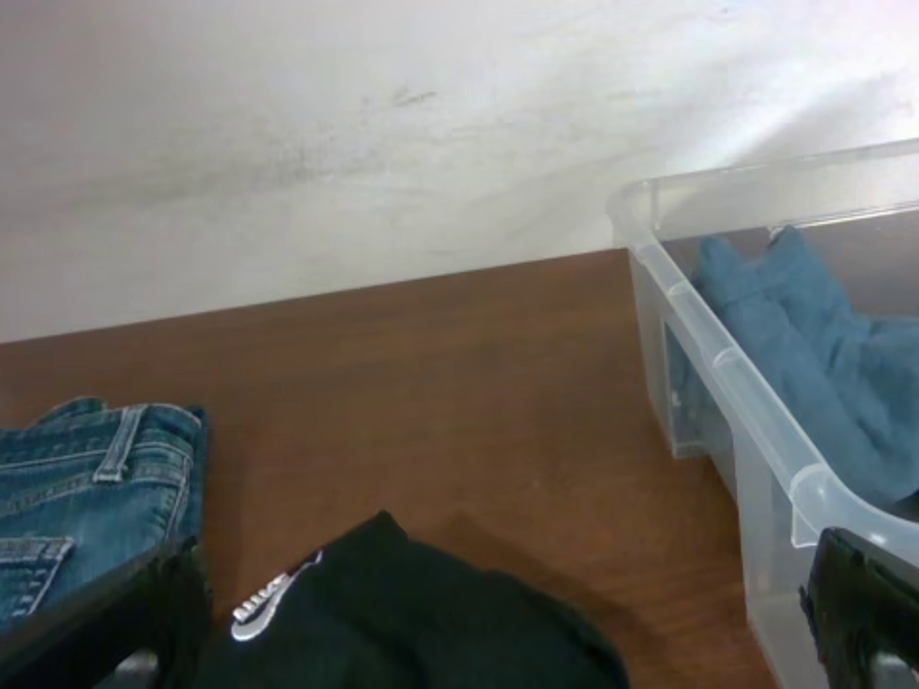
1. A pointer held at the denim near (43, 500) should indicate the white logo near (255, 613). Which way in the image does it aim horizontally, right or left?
right
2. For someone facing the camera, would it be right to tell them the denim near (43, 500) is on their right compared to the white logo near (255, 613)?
yes
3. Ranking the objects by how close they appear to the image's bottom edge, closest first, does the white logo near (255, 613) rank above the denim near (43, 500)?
yes
